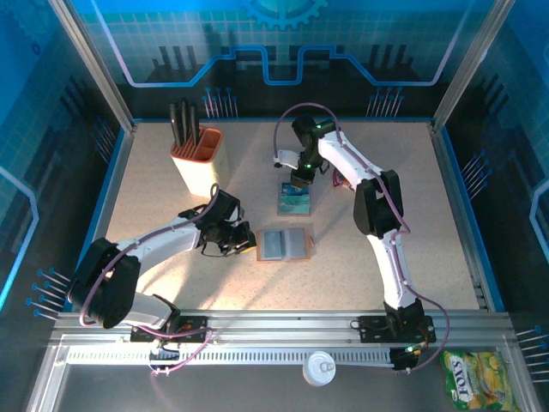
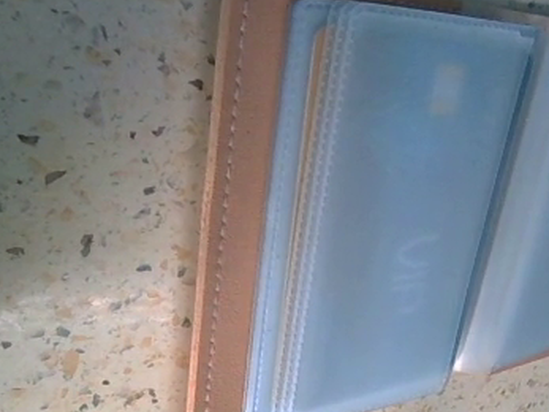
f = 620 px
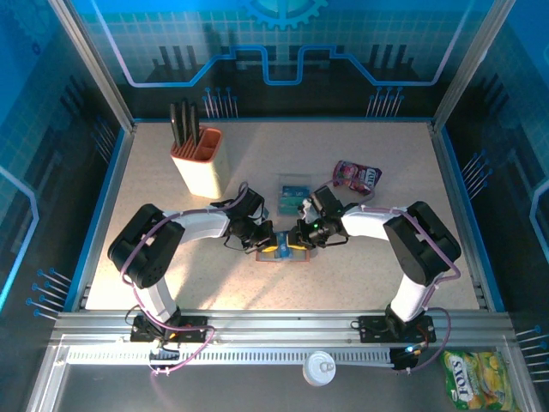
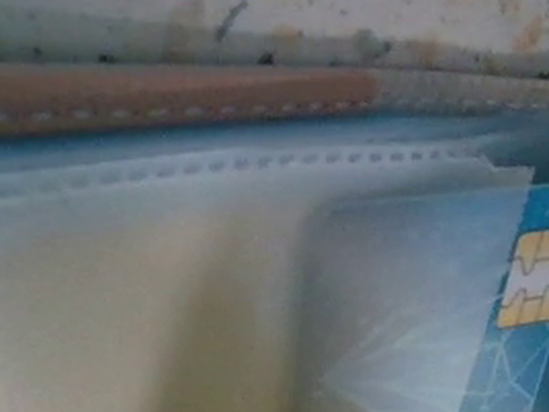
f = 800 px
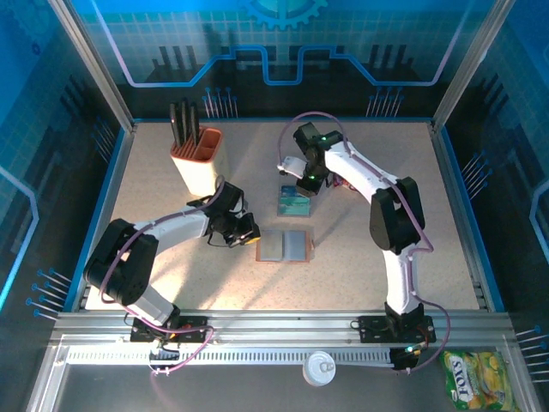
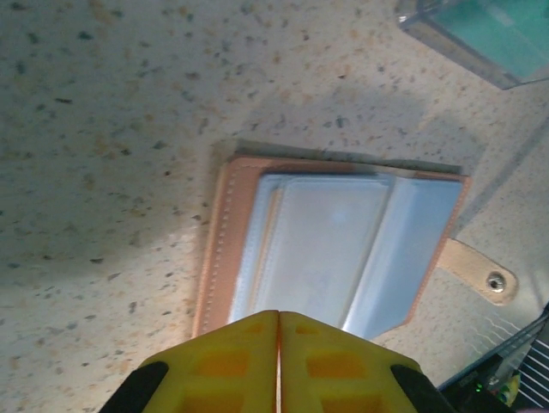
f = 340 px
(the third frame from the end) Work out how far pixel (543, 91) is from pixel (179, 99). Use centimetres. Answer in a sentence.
It's about 4.4 cm.
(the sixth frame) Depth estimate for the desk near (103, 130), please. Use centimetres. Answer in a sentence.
Its depth is about 8.3 cm.
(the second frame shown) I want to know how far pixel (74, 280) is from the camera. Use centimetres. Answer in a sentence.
Pixel (74, 280) sits about 11.5 cm away.
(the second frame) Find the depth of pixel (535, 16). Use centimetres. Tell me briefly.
Maybe 15.2 cm.
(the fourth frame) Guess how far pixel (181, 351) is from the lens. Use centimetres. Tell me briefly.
About 6.6 cm.
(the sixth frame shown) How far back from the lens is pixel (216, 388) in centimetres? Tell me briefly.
Roughly 5.8 cm.
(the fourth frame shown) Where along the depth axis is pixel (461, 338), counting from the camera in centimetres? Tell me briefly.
About 7.9 cm.
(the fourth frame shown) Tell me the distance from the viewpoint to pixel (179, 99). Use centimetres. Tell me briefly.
Close to 6.2 cm.
